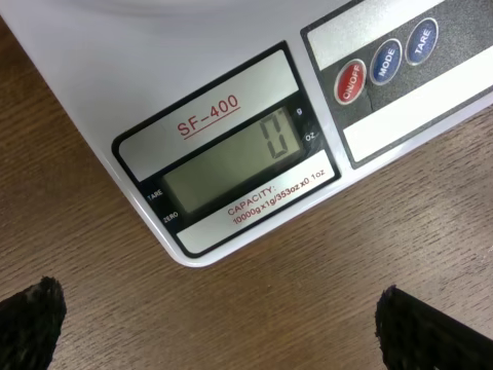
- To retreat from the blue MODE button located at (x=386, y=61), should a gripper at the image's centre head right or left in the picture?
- left
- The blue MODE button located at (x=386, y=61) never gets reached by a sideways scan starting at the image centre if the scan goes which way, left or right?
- left
